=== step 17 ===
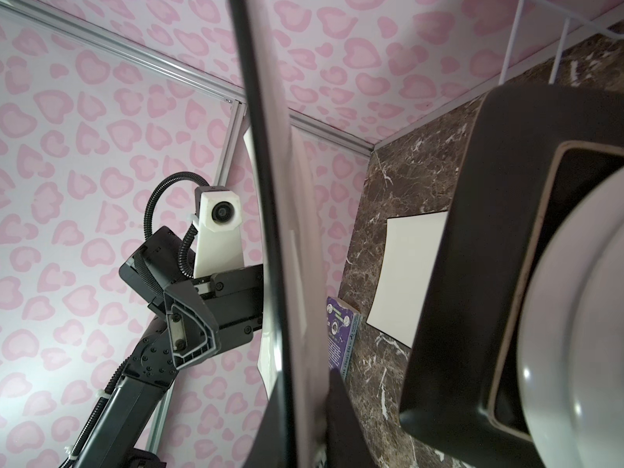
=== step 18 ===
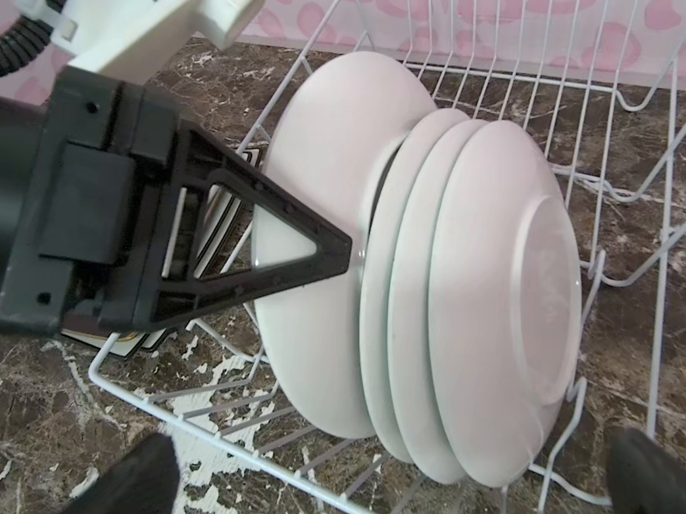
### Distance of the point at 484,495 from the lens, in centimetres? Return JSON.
{"result_cm": 30.9}

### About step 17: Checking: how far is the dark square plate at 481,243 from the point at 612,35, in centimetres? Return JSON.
{"result_cm": 33.4}

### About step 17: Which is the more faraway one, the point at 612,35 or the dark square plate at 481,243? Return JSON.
{"result": "point at 612,35"}

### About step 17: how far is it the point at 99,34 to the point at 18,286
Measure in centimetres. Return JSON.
{"result_cm": 58.2}

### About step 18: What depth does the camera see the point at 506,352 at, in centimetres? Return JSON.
{"result_cm": 21.4}

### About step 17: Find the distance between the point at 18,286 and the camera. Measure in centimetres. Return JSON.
{"result_cm": 59.5}

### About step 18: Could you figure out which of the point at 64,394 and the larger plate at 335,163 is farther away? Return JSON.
{"result": "point at 64,394"}

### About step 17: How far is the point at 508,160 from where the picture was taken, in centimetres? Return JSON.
{"result_cm": 13.9}

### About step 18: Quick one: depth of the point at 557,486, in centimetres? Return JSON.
{"result_cm": 29.8}

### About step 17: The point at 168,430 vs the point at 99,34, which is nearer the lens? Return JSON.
{"result": "point at 99,34"}

